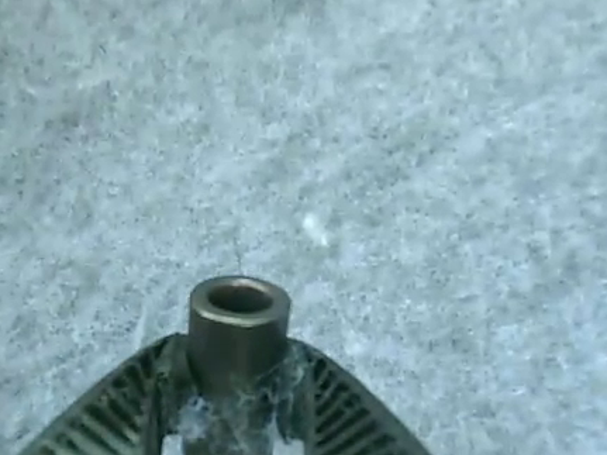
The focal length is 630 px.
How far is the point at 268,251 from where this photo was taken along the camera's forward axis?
0.542ft

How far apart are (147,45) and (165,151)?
0.032 meters

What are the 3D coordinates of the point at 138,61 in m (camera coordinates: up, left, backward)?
(0.047, 0.047, -0.180)

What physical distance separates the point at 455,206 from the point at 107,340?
0.323 ft

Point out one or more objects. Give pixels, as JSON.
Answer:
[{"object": "sleeve", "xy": [241, 312]}]

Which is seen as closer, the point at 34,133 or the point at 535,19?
the point at 535,19

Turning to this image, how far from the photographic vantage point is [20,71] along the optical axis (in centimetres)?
18.7

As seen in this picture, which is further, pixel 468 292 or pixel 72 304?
pixel 72 304

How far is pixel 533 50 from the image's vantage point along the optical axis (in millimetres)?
159

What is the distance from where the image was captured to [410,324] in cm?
15.6

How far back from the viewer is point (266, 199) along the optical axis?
167 millimetres

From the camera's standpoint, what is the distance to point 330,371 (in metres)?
0.116

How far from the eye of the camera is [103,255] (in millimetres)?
175

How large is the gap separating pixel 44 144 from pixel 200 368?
0.346 feet

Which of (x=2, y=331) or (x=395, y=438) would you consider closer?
(x=395, y=438)

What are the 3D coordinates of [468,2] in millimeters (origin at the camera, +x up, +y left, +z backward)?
(57, -41, -163)

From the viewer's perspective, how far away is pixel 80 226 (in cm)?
17.7

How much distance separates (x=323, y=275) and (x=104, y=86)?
0.275ft
